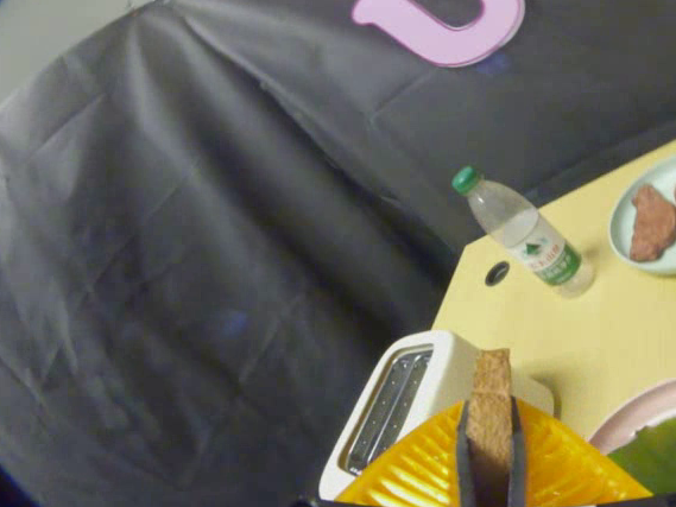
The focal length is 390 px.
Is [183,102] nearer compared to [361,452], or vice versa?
[361,452]

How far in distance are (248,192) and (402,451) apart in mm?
852

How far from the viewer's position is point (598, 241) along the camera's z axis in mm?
445

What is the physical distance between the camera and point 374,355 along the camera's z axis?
0.845 metres

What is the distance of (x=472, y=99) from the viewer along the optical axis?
696mm

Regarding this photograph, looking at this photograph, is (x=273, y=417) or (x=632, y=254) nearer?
(x=632, y=254)

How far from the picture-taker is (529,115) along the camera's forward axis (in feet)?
2.115

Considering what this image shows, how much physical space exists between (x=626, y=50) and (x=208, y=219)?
910mm

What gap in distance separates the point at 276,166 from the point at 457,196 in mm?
442

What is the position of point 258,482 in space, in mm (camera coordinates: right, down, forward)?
(-232, 541, 697)

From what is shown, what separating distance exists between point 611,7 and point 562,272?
52.6 cm

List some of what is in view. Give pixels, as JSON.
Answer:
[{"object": "white toaster", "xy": [415, 401]}, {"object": "plastic water bottle", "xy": [526, 241]}]

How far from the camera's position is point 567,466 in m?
0.079

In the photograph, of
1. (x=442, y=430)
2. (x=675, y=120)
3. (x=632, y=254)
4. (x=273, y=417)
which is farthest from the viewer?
(x=273, y=417)

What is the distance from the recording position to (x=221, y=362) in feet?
2.554

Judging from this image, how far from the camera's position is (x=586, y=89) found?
53.7cm

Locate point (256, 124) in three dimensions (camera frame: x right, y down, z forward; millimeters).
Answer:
(-229, -354, 919)

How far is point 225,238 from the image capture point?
0.848m
